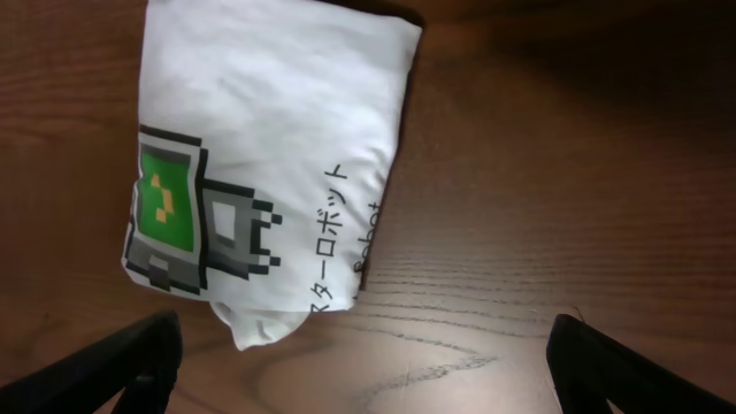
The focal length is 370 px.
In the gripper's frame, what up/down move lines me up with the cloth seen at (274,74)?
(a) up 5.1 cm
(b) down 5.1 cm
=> (a) up 5.1 cm
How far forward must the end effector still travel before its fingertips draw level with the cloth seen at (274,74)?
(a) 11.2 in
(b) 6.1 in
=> (b) 6.1 in
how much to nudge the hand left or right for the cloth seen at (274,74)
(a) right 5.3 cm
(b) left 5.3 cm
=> (b) left 5.3 cm
